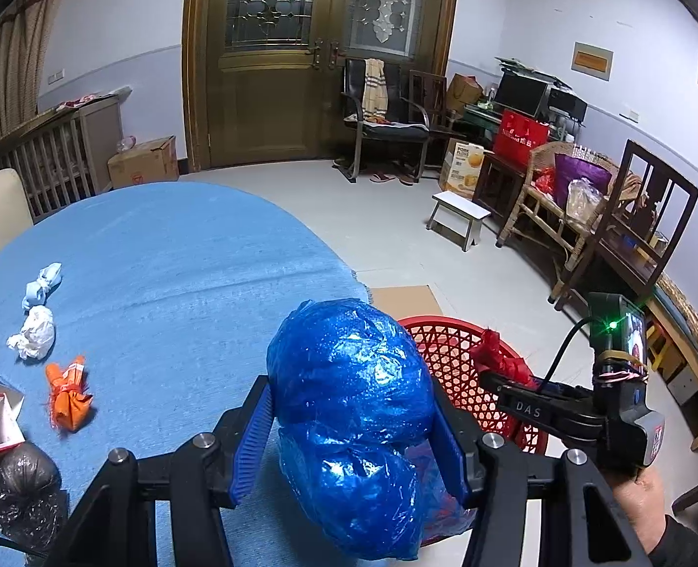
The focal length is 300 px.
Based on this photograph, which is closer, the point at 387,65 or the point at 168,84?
the point at 168,84

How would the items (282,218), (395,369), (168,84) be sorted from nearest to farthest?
(395,369)
(282,218)
(168,84)

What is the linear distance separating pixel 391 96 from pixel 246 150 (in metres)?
1.306

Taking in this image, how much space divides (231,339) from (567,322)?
1.565 metres

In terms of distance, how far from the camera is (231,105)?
1.999 meters

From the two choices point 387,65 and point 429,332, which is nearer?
point 429,332

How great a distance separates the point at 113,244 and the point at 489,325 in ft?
4.206

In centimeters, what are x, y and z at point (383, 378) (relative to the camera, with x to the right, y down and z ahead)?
(1.1, 3.0, 9.2)

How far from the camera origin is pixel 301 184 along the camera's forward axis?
2071 millimetres

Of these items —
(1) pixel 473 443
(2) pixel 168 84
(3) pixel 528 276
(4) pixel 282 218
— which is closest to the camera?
(1) pixel 473 443

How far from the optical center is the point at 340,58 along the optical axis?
199.3 centimetres

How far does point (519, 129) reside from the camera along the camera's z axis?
4.767ft

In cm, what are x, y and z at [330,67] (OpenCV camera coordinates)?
(-14.4, -179.3, 203.2)

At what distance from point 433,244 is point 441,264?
16.8 centimetres

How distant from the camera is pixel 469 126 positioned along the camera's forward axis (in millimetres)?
2346

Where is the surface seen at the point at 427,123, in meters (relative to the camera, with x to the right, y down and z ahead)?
(0.595, -1.222, 2.009)

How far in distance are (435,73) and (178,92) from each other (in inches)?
86.63

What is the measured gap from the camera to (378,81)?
2042 mm

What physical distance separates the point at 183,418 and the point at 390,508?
0.187 meters

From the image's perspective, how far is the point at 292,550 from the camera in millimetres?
128

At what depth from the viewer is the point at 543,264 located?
63.78 inches

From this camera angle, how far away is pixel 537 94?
5.336ft

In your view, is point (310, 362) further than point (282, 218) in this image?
No
